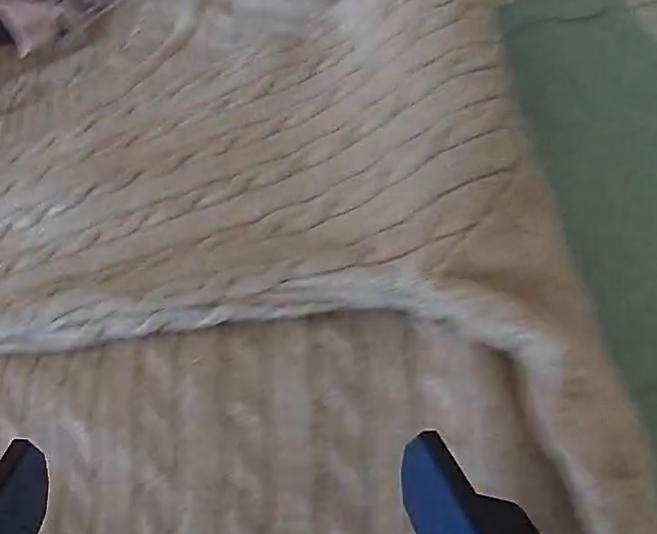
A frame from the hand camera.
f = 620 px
distance from camera to the point at (82,283): 16.9 centimeters
distance from the point at (502,65) to the point at (152,78): 12.1 centimeters
estimated depth of the point at (600,316): 13.6 centimeters
the point at (600,316) / the point at (344,449) distance: 6.8 centimeters
